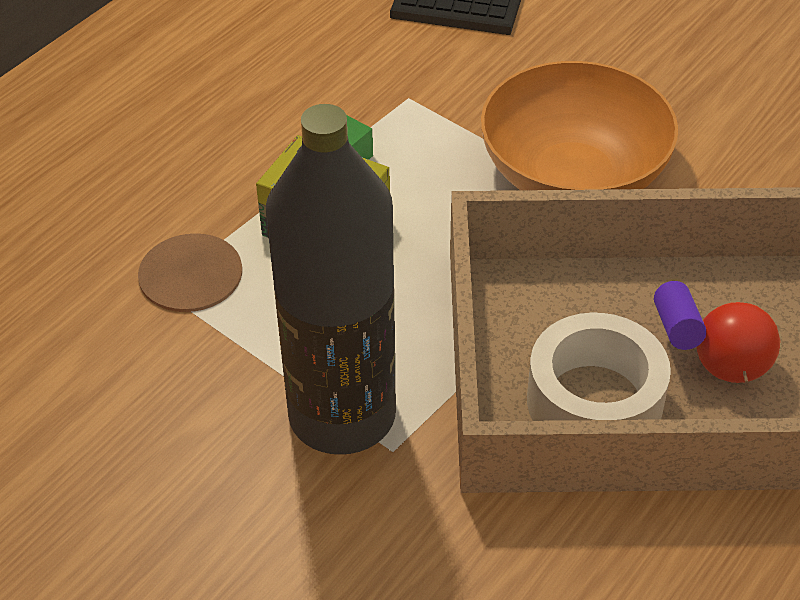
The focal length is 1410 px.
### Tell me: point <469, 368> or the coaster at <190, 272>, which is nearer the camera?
Point <469, 368>.

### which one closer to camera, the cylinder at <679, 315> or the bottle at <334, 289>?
The bottle.

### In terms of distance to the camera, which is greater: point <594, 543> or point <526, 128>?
Point <526, 128>.

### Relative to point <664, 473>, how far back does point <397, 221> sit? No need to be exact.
22 cm.

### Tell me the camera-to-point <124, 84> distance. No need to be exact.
143 cm.

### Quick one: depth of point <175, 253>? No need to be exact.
126 cm.

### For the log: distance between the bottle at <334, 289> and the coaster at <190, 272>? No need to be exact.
31 cm.

